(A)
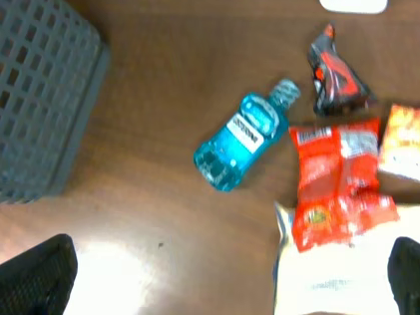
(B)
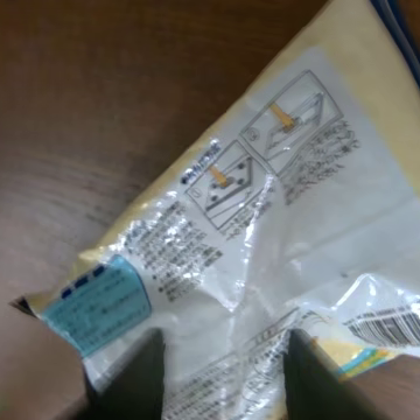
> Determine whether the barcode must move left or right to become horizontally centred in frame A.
left
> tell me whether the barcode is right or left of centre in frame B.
right
